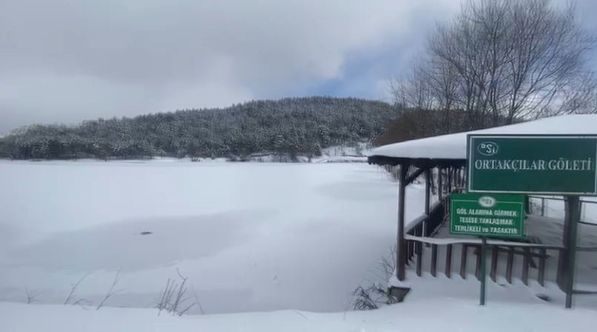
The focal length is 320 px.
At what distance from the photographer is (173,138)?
7962 centimetres

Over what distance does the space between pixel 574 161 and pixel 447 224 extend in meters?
5.74

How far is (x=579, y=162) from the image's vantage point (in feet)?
11.3

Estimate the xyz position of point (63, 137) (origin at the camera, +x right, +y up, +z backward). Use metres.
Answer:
(-50.88, 6.10, -70.06)

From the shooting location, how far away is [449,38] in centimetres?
1320

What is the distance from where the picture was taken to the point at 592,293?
3822 mm

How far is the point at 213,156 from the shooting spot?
79.3 metres

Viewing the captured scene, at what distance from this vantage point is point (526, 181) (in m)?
3.53

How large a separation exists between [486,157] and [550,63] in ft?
36.8

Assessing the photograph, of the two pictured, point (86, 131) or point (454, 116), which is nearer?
point (454, 116)

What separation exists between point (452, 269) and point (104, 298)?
255 inches

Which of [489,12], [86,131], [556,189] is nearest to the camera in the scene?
[556,189]

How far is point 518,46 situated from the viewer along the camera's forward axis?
11.8 m

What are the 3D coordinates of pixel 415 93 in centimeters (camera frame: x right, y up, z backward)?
(657, 408, -1816)

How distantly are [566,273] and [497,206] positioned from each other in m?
1.53

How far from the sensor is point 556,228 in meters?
7.39

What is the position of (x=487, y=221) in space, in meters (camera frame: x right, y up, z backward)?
(2.11, -0.62, -3.62)

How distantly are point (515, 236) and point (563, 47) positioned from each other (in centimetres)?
1148

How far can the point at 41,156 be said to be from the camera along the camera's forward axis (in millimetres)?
66562

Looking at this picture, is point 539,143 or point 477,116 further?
point 477,116

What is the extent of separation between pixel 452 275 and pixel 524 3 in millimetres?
11444

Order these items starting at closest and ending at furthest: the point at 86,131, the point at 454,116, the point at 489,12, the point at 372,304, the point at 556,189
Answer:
the point at 556,189
the point at 372,304
the point at 489,12
the point at 454,116
the point at 86,131

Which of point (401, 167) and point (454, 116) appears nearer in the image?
point (401, 167)
